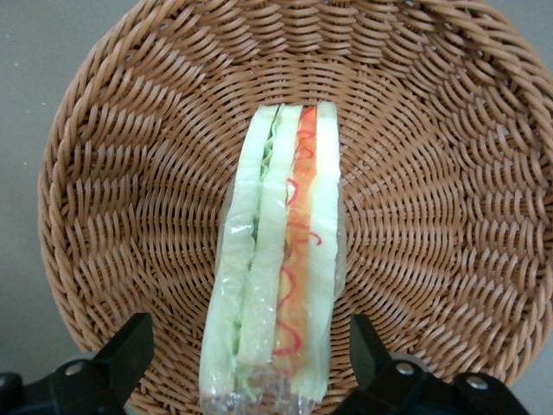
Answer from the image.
distance, fingertips to the sandwich at (276, 260): 4 centimeters
